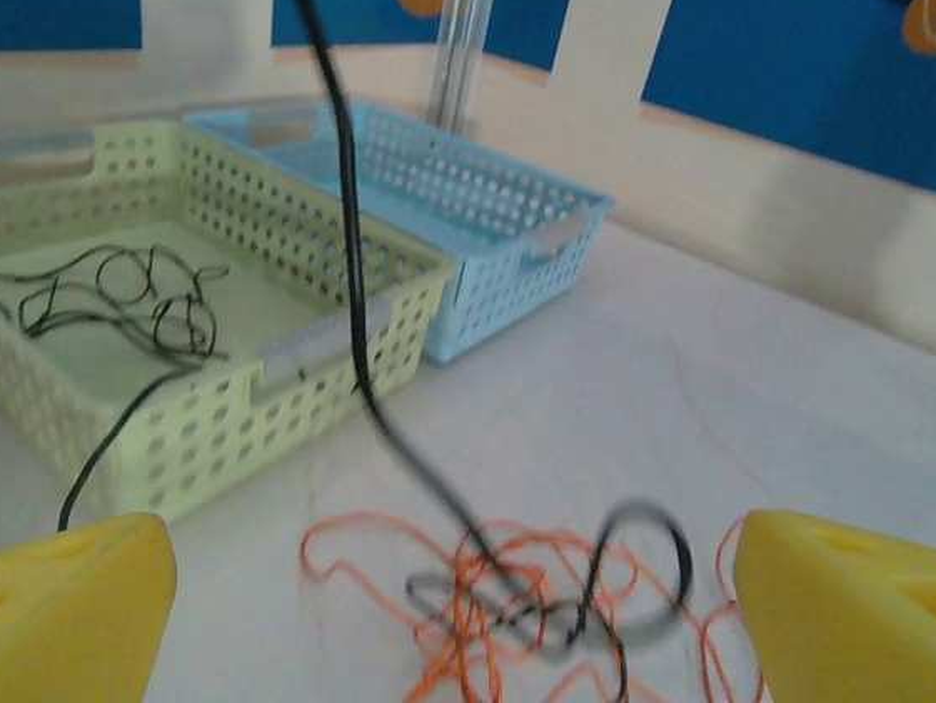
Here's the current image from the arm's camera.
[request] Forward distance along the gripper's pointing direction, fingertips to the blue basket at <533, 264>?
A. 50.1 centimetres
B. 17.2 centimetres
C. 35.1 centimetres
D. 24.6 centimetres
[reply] C
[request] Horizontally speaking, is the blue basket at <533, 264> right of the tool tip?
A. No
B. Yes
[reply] B
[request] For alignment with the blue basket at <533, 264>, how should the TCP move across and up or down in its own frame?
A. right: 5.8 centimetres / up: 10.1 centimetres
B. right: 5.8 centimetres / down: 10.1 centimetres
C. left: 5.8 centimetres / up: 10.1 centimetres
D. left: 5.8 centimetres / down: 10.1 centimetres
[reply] B
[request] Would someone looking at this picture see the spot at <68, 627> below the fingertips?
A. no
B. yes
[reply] B
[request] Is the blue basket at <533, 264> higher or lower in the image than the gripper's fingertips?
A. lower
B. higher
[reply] B
